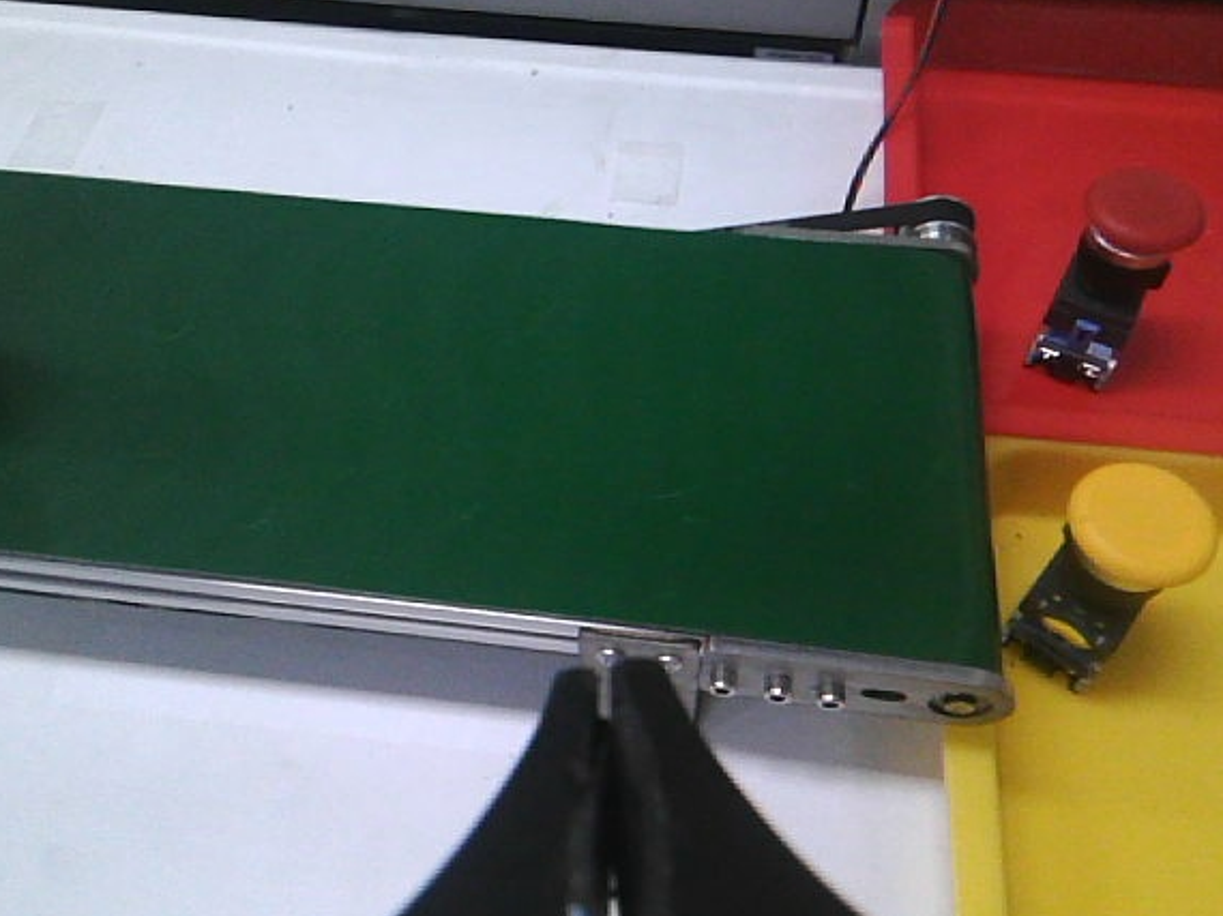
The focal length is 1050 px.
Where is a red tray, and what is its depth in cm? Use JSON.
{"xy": [1048, 89], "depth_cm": 50.4}
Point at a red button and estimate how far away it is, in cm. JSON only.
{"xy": [1144, 211], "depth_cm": 35.1}
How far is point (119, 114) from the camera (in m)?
0.512
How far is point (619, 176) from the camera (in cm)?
48.2
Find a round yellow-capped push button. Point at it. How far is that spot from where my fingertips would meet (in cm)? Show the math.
Where the fingertips would meet: pixel (627, 749), depth ≈ 11.7 cm
Round yellow-capped push button: pixel (1144, 528), depth ≈ 28.6 cm
Ahead = object depth - fingertip depth = 28.6 - 11.7 = 16.9 cm
Right of the fingertips ≈ 14.3 cm
Down from the fingertips ≈ -1.3 cm
Straight-line distance = √(ahead² + right² + down²) = √(16.9² + 14.3² + (-1.3)²) = 22.2 cm
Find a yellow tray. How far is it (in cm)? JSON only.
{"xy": [1125, 811], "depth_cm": 31.9}
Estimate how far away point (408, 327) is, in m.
0.341
